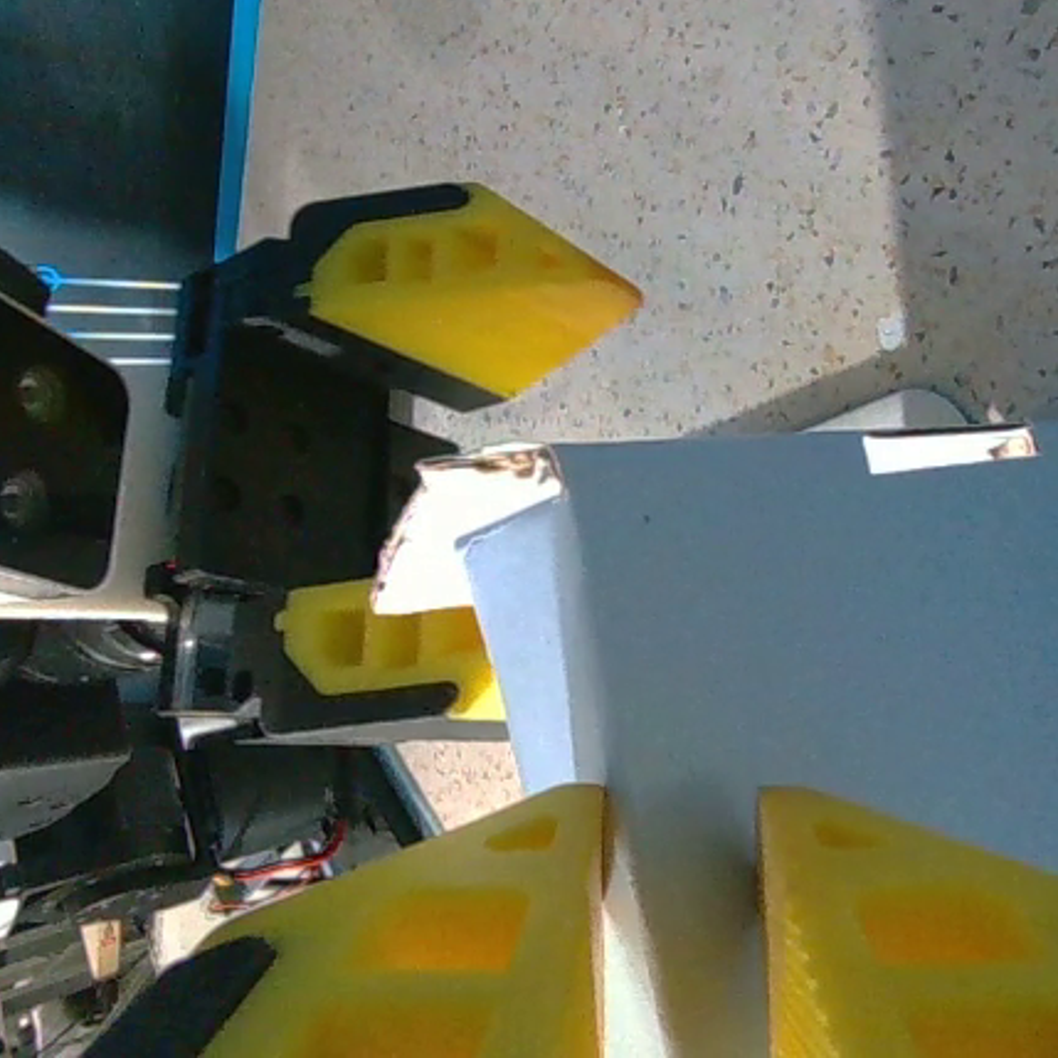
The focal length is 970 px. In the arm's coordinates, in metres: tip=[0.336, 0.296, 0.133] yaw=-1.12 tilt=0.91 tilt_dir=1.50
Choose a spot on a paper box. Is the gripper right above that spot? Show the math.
Paper box: at (916, 639)
Where the gripper would land: (686, 834)
Gap right in the image ~ 0.000 m
Gap up in the image ~ 0.013 m
Image right, in the arm's axes = (cos(yaw), sin(yaw)) = (cos(-1.12), sin(-1.12)) = (0.436, -0.900)
Image up, in the arm's axes = (-sin(yaw), cos(yaw)) = (0.900, 0.436)
Move = gap right * image right + gap up * image up = 0.000 * (0.436, -0.900) + 0.013 * (0.900, 0.436) = (0.012, 0.006) m
Target = tip + move = (0.336, 0.296) + (0.012, 0.006) = (0.348, 0.302) m
Distance to move = sqrt(0.012**2 + 0.006**2) = 0.013 m
Lined up (within 0.02 m)? 0.013 < 0.02, so yes
